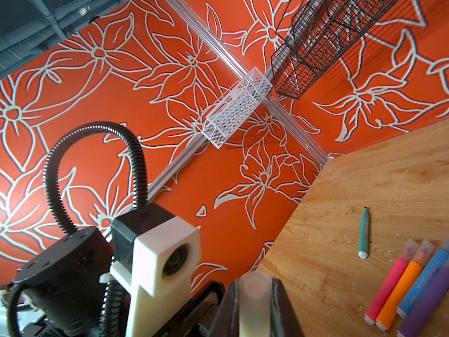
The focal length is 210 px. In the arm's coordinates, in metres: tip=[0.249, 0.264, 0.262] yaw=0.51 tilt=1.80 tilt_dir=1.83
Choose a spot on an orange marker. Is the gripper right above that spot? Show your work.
Orange marker: at (385, 318)
Spot straight below the gripper: (253, 290)
Error right in the picture ~ 0.007 m
Error up in the picture ~ 0.161 m (measured parallel to the ground, though from here the point appears below the landing spot)
Picture right, in the arm's axes = (cos(yaw), sin(yaw)) = (cos(0.51), sin(0.51)) = (0.873, 0.488)
Picture up, in the arm's axes = (-sin(yaw), cos(yaw)) = (-0.488, 0.873)
Move = error right * picture right + error up * picture up = 0.007 * (0.873, 0.488) + 0.161 * (-0.488, 0.873) = (-0.072, 0.144) m
New position = tip + move = (0.249, 0.264) + (-0.072, 0.144) = (0.177, 0.408) m
Length of the move = sqrt((-0.072)**2 + 0.144**2) = 0.161 m
Lined up (within 0.02 m)? 0.161 >= 0.02, so no
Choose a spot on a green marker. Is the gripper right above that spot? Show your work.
Green marker: at (362, 252)
Spot straight below the gripper: (253, 290)
Error right in the picture ~ 0.046 m
Error up in the picture ~ 0.271 m
Picture right, in the arm's axes = (cos(yaw), sin(yaw)) = (cos(0.51), sin(0.51)) = (0.873, 0.488)
Picture up, in the arm's axes = (-sin(yaw), cos(yaw)) = (-0.488, 0.873)
Move = error right * picture right + error up * picture up = 0.046 * (0.873, 0.488) + 0.271 * (-0.488, 0.873) = (-0.092, 0.259) m
New position = tip + move = (0.249, 0.264) + (-0.092, 0.259) = (0.157, 0.523) m
Length of the move = sqrt((-0.092)**2 + 0.259**2) = 0.275 m
Lined up (within 0.02 m)? 0.275 >= 0.02, so no
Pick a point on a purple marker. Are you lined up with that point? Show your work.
Purple marker: at (410, 329)
Spot straight below the gripper: (253, 290)
Error right in the picture ~ 0.023 m
Error up in the picture ~ 0.135 m (measured parallel to the ground, though from here the point appears below the landing spot)
Picture right, in the arm's axes = (cos(yaw), sin(yaw)) = (cos(0.51), sin(0.51)) = (0.873, 0.488)
Picture up, in the arm's axes = (-sin(yaw), cos(yaw)) = (-0.488, 0.873)
Move = error right * picture right + error up * picture up = 0.023 * (0.873, 0.488) + 0.135 * (-0.488, 0.873) = (-0.046, 0.129) m
New position = tip + move = (0.249, 0.264) + (-0.046, 0.129) = (0.203, 0.393) m
Length of the move = sqrt((-0.046)**2 + 0.129**2) = 0.137 m
Lined up (within 0.02 m)? 0.137 >= 0.02, so no
